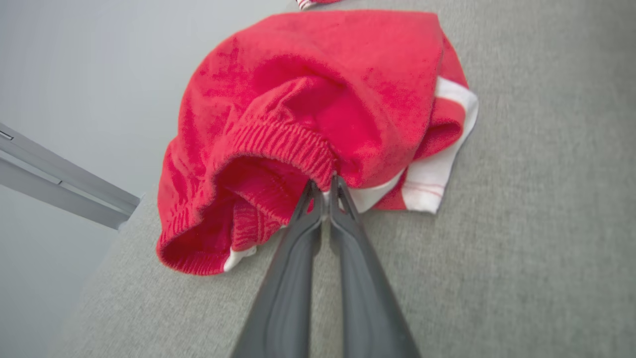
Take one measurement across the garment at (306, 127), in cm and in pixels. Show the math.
Real size ≈ 19.5 cm
Endpoints: (163, 168), (466, 82)
Size in pixels = √((466 - 163)² + (168 - 82)²) = 315 px
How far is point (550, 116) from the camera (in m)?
0.13
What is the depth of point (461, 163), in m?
0.14
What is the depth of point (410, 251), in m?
0.12
